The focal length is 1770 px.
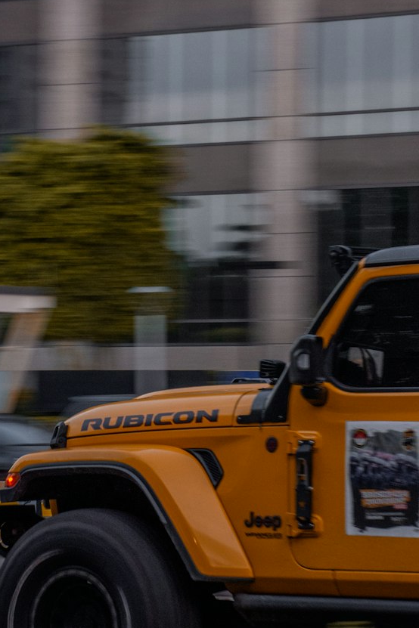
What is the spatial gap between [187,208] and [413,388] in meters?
37.8

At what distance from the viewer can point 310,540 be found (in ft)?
23.1

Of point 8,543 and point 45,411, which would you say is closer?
point 8,543

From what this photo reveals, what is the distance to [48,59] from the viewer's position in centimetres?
4608

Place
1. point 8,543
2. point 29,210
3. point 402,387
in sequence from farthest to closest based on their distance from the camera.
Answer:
point 29,210 → point 8,543 → point 402,387

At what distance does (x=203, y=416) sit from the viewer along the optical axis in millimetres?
7384

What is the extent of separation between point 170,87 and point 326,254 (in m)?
6.06

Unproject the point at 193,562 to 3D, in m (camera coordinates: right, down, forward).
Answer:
(-0.07, 1.00, 7.16)

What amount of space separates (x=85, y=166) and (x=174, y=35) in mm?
6210

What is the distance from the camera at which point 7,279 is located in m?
40.6

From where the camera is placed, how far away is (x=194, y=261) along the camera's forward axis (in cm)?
4490

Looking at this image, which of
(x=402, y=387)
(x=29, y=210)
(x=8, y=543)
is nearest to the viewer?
(x=402, y=387)

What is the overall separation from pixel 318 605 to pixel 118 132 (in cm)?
3468

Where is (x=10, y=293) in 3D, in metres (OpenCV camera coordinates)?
(-4.01, -0.41, 35.57)

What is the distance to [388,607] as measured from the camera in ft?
22.5

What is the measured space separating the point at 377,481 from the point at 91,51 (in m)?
39.5

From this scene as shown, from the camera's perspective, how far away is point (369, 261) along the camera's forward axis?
7075 mm

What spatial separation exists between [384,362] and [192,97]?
38080mm

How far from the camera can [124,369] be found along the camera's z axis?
4174 cm

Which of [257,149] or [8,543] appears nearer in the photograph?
[8,543]

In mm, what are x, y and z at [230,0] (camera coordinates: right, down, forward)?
(526, -7861, 44015)

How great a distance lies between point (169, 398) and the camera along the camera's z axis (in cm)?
766
